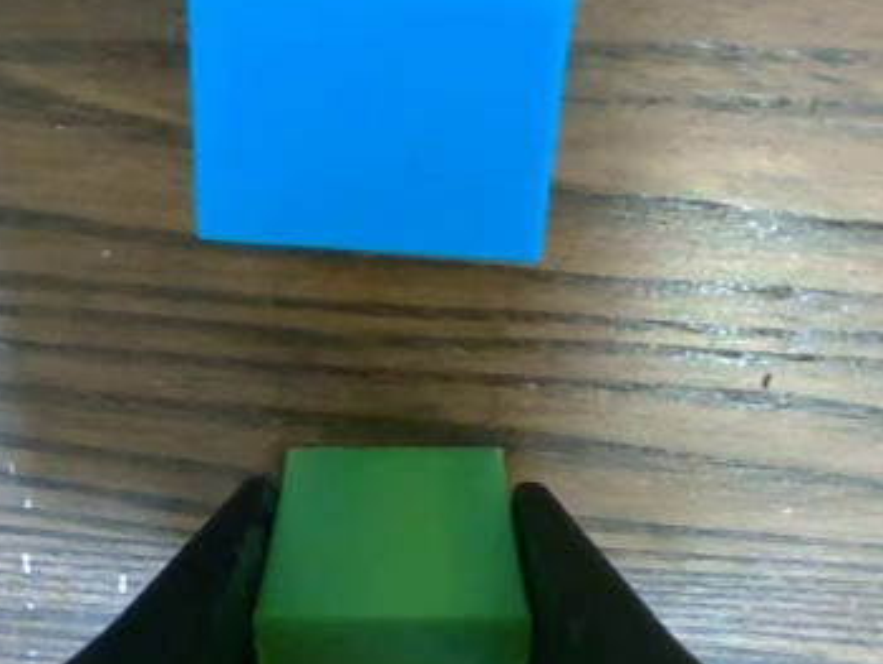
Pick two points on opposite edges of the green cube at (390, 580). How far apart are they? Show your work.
Actual span ≈ 2.5 cm
Edge pixels: (261, 580), (523, 580)
Span in the image = 523 − 261 = 262 px
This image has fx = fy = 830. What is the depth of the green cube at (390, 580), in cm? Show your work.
Depth = focal length × actual span / span in the image = 830 × 2.5 / 262 = 7.9 cm
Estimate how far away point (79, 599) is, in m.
0.111
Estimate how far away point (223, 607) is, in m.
0.069
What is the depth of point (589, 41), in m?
0.083
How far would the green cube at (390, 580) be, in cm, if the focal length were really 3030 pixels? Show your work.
Depth = focal length × actual span / span in the image = 3030 × 2.5 / 262 = 28.9 cm
